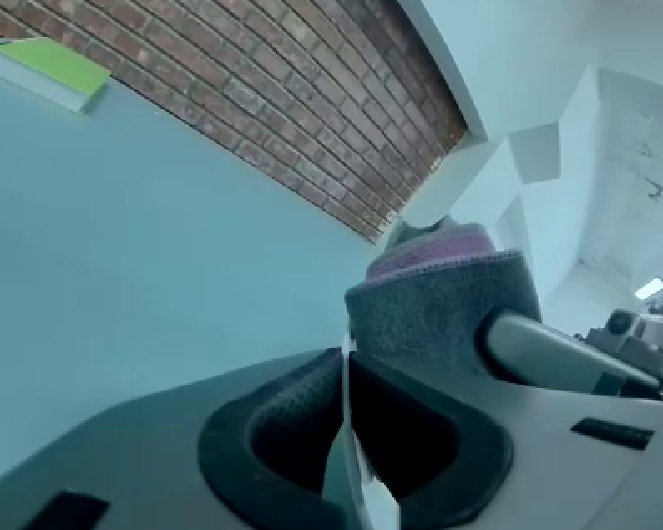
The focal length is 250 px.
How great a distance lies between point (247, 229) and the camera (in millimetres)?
407

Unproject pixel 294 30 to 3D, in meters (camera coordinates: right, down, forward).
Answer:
(-0.107, -0.615, 0.496)

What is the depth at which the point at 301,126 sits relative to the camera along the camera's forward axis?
68.3cm

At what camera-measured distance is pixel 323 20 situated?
499 mm

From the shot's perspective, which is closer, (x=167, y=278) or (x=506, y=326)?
(x=506, y=326)

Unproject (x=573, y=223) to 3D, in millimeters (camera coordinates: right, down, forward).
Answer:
(2581, -343, 2020)

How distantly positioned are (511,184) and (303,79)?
1.06 m

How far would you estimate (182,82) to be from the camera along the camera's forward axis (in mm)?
483

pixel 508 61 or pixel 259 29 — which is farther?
pixel 508 61

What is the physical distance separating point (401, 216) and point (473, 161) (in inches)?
15.36

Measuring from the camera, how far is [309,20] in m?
0.49

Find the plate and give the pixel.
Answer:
(356,492)

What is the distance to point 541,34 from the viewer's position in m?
0.59

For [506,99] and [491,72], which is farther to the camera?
[506,99]

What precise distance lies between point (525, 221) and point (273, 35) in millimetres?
1736

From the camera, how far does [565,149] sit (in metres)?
0.78

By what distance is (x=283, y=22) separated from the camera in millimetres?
472

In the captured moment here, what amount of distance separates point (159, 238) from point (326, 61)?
0.67 m
